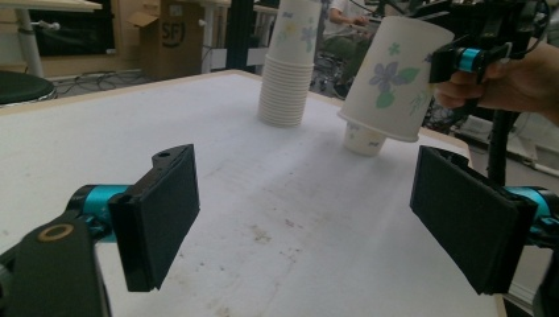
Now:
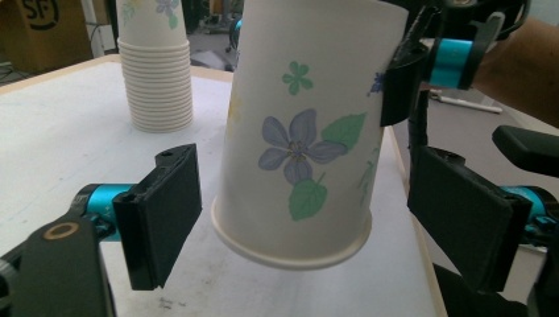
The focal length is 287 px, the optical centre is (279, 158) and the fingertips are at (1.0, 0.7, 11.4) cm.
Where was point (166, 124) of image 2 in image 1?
[284, 121]
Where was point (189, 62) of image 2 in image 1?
[310, 79]
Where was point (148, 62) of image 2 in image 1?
[283, 73]
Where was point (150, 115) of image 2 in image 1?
[274, 112]
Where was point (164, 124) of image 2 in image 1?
[282, 121]
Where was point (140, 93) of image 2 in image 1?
[271, 94]
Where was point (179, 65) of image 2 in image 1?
[304, 79]
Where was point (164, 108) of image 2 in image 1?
[285, 109]
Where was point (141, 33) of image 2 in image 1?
[285, 52]
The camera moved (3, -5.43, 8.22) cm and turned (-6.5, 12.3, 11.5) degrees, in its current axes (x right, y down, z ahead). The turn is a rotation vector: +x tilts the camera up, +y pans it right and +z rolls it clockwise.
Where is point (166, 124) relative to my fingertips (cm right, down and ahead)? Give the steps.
Same point in image 1: (284, 121)
Lens distortion: small
Corrected for the turn = (284, 121) rotated by (6.5, -12.3, -11.5) degrees = (210, 92)
Disparity in x = 210 - 166 = 44 px
Pixels from centre = 210 - 279 = -69 px
Depth = (focal length * move right - pixels from centre * move ahead) / disparity = (287 * 3 - (-69) * 8.22) / 44 = (861 - (-567.18)) / 44 = 1428.18 / 44 = 32.5 cm
Right of the camera = (x - centre x) * depth / focal length = (166 - 279) * 32.5 / 287 = -12.8 cm
Down from the camera = (y - centre y) * depth / focal length = (124 - 158) * 32.5 / 287 = -3.9 cm
From the fingertips = (right, down, depth) - fingertips = (-12.8, -3.9, 32.5) - (1.0, 0.7, 11.4) = (-13.8, -4.6, 21.1) cm
Would the fingertips close on that exact spot? no
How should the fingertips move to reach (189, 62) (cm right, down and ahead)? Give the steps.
Same point in image 1: (310, 79)
Lens distortion: small
Corrected for the turn = (310, 79) rotated by (6.5, -12.3, -11.5) degrees = (228, 44)
Disparity in x = 228 - 189 = 39 px
Pixels from centre = 228 - 279 = -51 px
Depth = (focal length * move right - pixels from centre * move ahead) / disparity = (287 * 3 - (-51) * 8.22) / 39 = (861 - (-419.22)) / 39 = 1280.22 / 39 = 32.8 cm
Right of the camera = (x - centre x) * depth / focal length = (189 - 279) * 32.8 / 287 = -10.3 cm
Down from the camera = (y - centre y) * depth / focal length = (62 - 158) * 32.8 / 287 = -11.0 cm
From the fingertips = (right, down, depth) - fingertips = (-10.3, -11.0, 32.8) - (1.0, 0.7, 11.4) = (-11.3, -11.7, 21.4) cm
Would the fingertips close on that exact spot? no
